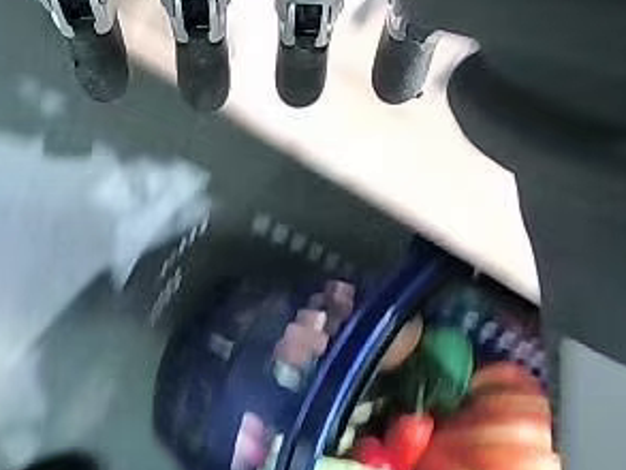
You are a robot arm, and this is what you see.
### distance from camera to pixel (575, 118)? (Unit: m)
0.066 m or so.

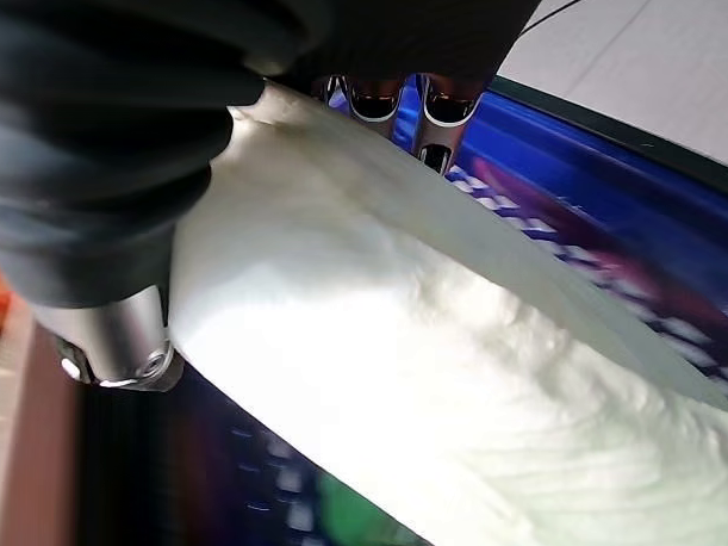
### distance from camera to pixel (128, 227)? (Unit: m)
0.062 m or so.

